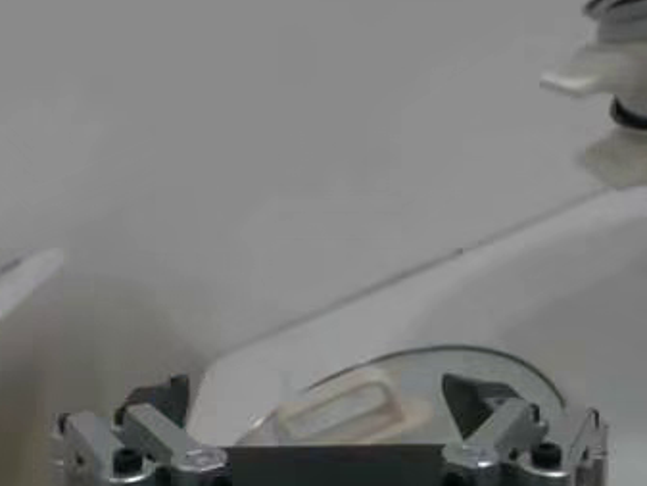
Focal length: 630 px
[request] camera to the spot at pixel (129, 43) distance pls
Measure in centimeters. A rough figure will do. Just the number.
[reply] 65
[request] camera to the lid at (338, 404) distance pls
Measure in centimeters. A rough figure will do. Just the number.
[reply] 43
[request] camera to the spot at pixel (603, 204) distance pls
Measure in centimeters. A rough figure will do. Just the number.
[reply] 68
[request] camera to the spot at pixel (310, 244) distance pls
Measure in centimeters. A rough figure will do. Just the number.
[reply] 71
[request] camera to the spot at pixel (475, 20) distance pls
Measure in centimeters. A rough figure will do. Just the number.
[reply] 65
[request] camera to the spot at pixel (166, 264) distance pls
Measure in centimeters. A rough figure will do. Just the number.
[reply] 72
